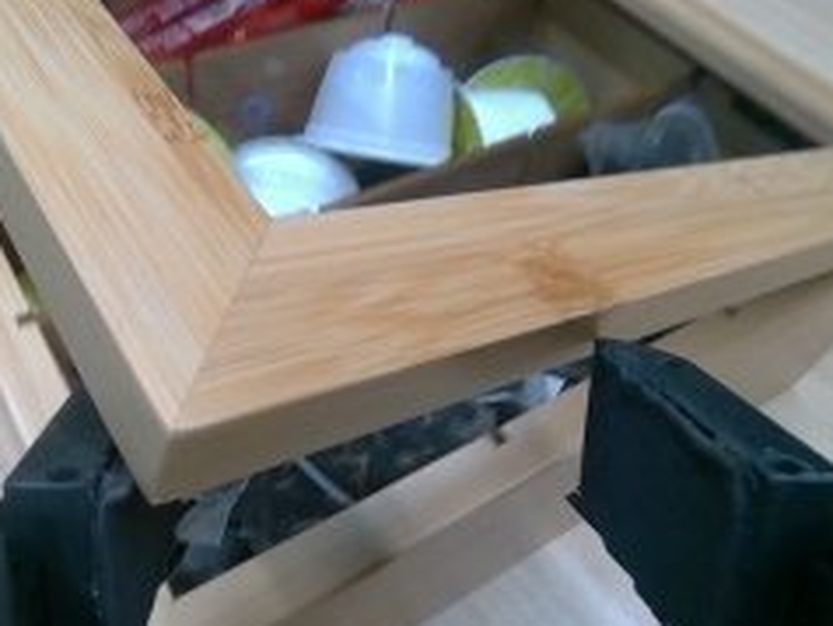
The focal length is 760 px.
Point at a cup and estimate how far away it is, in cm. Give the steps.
Location: (383, 103)
Edges: (318, 88), (454, 107)
Size in the image = √((454 − 318)² + (107 − 88)²) = 137 px
Physical size ≈ 4.1 cm
Distance from the camera = focal length × physical size ÷ size in the image = 760 × 4.1 ÷ 137 = 22.7 cm
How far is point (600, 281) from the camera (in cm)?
9.8
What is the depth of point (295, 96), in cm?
24.1
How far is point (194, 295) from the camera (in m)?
0.078
